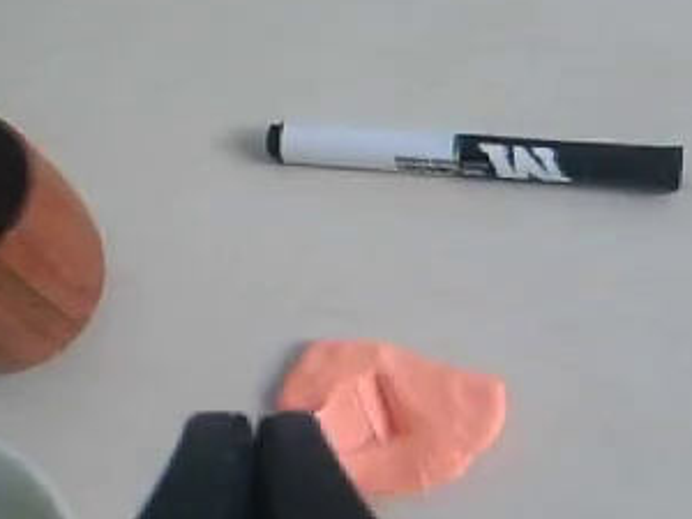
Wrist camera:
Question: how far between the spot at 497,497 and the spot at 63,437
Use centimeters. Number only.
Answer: 14.8

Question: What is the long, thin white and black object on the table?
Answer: It is a marker pen.

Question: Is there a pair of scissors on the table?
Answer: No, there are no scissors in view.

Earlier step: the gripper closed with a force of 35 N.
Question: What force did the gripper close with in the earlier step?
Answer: 35 N

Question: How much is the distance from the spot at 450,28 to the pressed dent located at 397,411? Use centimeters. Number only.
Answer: 16.4

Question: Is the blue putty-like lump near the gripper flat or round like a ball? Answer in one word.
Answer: Flat, but the lump is orange-pink, not blue.

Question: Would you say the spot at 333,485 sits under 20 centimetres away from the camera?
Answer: yep

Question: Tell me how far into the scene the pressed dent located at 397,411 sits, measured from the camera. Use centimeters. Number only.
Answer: 37.3

